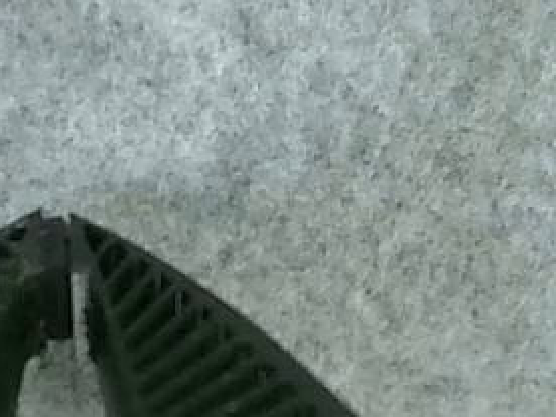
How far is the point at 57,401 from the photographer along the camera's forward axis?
0.508 feet

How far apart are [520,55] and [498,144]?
0.02 m

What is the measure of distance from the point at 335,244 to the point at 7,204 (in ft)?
0.20

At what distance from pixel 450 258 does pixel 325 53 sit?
4.5cm

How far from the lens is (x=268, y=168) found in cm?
16.7

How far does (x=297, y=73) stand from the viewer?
0.550ft

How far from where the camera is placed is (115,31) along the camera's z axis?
157mm

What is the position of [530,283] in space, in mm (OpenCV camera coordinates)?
(47, 13, 183)

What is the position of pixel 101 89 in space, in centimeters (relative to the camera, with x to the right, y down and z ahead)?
(-3.1, -2.1, 15.7)

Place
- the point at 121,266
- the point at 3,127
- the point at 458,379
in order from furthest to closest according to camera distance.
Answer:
the point at 458,379 → the point at 3,127 → the point at 121,266

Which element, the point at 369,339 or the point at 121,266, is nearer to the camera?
the point at 121,266

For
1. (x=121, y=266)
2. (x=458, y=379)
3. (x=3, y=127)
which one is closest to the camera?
(x=121, y=266)

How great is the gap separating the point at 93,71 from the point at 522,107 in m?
0.08

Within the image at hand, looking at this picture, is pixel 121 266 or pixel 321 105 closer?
pixel 121 266

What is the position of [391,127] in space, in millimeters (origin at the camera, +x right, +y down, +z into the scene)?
(21, -15, 173)

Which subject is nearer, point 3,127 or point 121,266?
point 121,266

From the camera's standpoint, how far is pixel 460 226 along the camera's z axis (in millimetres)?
178

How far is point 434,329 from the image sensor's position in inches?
6.99

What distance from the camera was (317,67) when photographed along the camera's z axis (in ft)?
0.55

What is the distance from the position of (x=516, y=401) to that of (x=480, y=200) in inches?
1.49

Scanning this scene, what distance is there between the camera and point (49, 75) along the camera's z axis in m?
0.15

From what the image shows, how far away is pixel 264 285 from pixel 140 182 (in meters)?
0.03

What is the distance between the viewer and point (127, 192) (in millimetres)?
159
